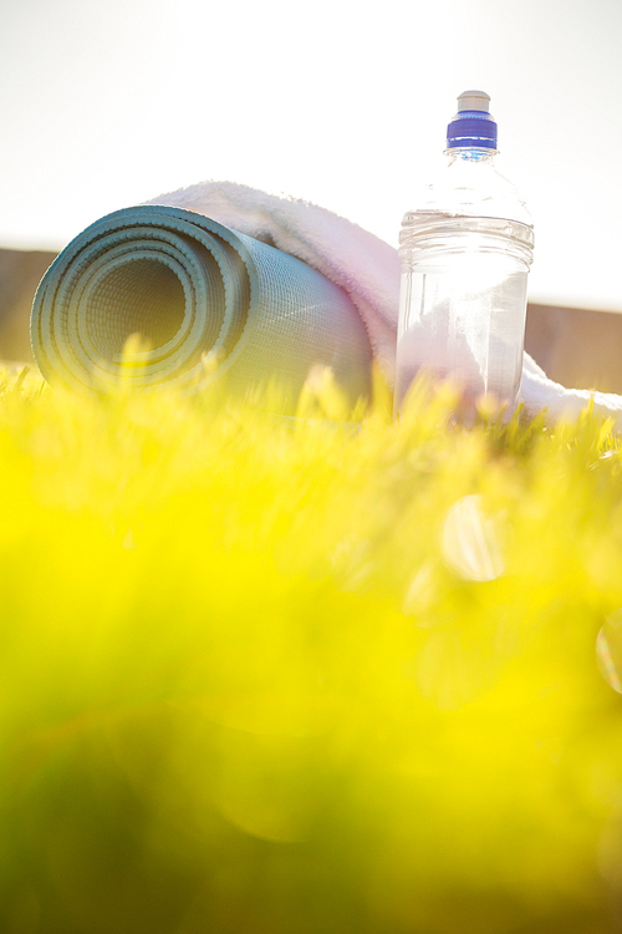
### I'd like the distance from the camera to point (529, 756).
about 270 mm

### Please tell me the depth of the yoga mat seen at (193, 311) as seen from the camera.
about 607 mm

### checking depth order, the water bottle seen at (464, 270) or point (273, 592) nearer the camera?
point (273, 592)

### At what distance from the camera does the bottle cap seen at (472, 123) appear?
about 557 mm

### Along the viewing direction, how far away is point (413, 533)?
about 289 mm

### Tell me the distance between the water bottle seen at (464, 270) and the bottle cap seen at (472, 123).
about 101 mm

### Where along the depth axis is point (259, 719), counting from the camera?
about 269 mm

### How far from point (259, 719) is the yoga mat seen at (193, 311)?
about 384 mm

